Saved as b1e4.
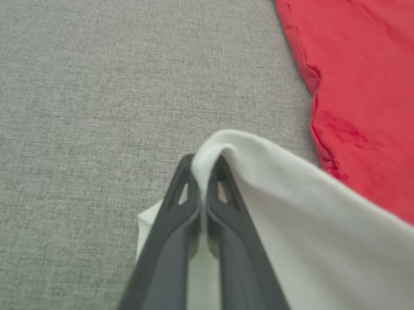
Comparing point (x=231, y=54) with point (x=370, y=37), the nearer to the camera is point (x=231, y=54).
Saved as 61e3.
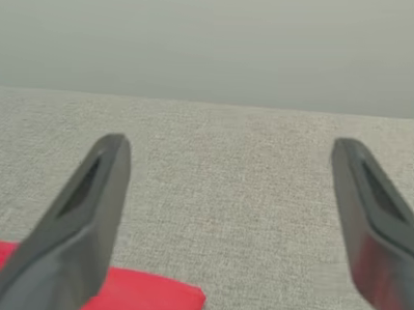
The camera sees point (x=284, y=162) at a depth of 384 mm.
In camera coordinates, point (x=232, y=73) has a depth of 694 mm.
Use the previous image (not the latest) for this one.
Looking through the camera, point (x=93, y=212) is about 127 mm away.
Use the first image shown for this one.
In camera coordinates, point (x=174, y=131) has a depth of 157 mm.
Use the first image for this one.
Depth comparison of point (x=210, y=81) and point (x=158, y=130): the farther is point (x=210, y=81).
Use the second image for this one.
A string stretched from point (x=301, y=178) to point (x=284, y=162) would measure 24 mm.
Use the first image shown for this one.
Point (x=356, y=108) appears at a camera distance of 179 mm.
